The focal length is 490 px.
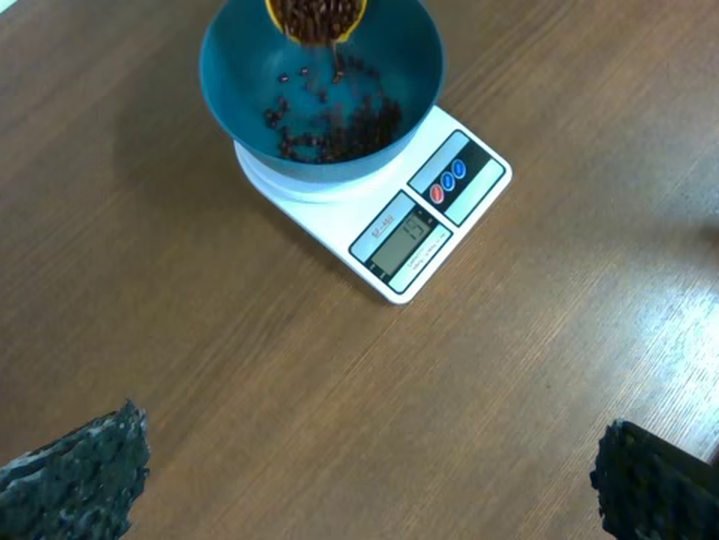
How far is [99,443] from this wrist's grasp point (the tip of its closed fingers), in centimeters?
4.9

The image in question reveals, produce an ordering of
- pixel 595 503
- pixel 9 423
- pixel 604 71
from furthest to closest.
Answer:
pixel 604 71
pixel 9 423
pixel 595 503

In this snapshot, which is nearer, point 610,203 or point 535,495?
point 535,495

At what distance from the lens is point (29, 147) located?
0.444 m

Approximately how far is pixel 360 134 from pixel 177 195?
16.7 centimetres

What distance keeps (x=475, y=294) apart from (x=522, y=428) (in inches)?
4.26

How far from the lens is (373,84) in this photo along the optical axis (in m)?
0.400

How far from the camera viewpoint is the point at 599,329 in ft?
1.250

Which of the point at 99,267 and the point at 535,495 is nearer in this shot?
the point at 535,495

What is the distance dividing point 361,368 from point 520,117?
0.864 ft

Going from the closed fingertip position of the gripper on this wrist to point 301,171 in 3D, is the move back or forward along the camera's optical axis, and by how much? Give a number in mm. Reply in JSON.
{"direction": "forward", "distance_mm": 237}

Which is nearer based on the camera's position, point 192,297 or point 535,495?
point 535,495

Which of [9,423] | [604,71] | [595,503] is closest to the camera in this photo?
[595,503]

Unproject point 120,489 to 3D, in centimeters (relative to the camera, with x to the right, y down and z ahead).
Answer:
(-4.3, 4.0, 8.9)

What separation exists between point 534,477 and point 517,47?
0.379 m

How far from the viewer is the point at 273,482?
361mm

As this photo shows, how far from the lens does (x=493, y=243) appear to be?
0.403 meters

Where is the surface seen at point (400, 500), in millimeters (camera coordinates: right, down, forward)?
(30, 168, 354)

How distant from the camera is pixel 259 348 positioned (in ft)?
1.271

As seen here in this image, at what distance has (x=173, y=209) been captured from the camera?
0.422 metres

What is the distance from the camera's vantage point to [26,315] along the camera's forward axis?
402mm

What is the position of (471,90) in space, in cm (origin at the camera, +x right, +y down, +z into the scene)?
(10.3, -16.5, 44.3)

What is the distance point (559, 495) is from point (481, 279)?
0.563ft

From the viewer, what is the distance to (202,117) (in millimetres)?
445

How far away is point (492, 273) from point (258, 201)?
0.677 feet

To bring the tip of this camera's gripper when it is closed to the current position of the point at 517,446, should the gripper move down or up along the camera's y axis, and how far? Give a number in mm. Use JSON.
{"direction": "down", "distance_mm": 99}

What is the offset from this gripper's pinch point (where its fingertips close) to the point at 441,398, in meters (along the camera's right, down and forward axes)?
(0.060, 0.065, 0.277)
